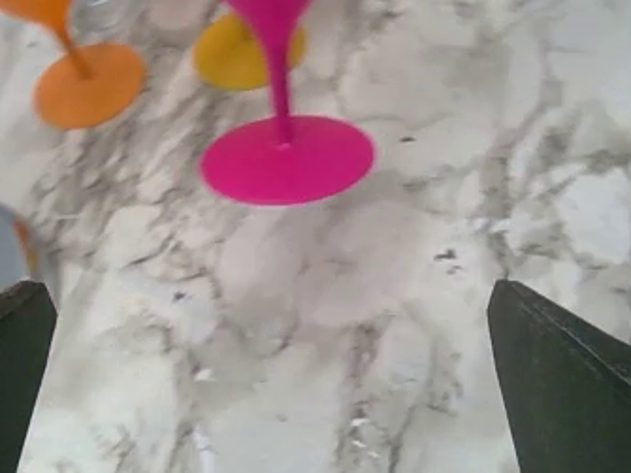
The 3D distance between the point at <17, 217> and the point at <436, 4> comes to 29.1 cm.
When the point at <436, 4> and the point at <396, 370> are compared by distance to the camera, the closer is the point at <396, 370>.
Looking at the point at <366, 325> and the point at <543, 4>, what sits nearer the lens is the point at <366, 325>.
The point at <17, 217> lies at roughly 41.5 cm from the camera.
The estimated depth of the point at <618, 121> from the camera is 40.5 cm.
